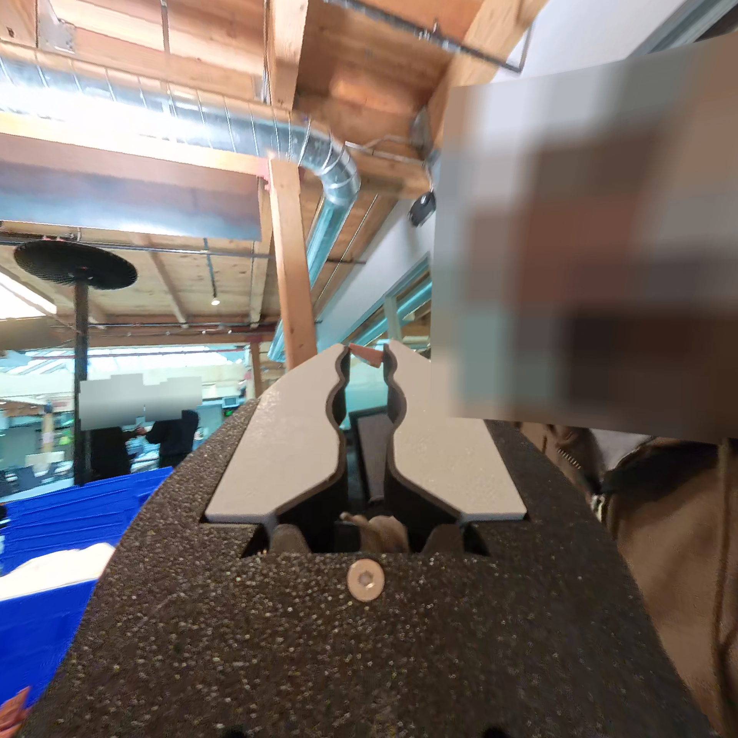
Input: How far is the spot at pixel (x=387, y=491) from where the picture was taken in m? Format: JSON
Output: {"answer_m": 0.08}
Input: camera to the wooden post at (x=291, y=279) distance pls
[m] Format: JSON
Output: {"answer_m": 1.99}
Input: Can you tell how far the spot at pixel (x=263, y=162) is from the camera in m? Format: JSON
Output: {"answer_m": 2.16}
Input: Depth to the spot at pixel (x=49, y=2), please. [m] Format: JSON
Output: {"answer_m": 1.62}
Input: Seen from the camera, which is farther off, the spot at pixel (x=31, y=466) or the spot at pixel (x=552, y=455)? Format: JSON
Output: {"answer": "spot at pixel (x=31, y=466)"}
